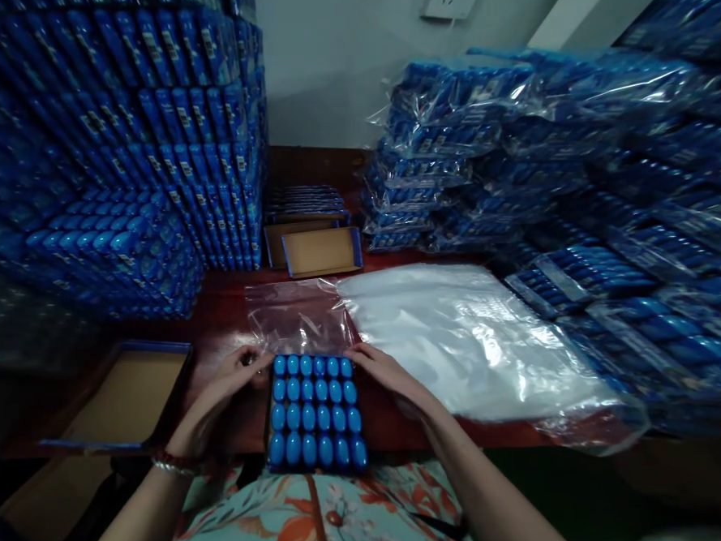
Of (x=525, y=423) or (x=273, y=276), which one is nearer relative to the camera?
(x=525, y=423)

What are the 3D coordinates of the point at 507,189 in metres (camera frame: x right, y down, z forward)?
(0.249, -0.195, 0.549)

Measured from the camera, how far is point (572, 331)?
60.5 cm

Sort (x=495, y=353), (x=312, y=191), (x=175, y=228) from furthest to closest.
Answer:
1. (x=312, y=191)
2. (x=495, y=353)
3. (x=175, y=228)

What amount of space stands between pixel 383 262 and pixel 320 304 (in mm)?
245

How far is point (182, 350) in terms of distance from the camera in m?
0.368

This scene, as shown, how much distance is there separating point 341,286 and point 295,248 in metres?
0.156

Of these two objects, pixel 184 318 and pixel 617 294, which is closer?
pixel 184 318

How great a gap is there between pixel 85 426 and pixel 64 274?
274 millimetres

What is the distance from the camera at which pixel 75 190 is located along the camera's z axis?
279 mm

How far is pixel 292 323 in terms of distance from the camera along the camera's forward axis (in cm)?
48.1

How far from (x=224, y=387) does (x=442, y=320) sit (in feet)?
1.376

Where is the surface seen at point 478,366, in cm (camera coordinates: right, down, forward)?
(18.4, 21.1, 50.0)

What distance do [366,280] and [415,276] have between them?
0.356ft

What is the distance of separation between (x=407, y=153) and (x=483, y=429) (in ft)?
1.904

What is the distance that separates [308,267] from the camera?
23.32 inches

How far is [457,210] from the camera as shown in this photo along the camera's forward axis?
2.132 ft

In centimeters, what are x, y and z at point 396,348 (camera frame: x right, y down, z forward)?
(5.8, 18.7, 50.2)

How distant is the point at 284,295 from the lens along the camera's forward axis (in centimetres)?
52.8

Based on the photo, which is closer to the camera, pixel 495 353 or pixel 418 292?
pixel 495 353

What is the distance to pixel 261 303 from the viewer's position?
1.638 ft

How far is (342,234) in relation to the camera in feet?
2.035

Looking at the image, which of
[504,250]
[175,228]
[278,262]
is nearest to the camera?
[175,228]
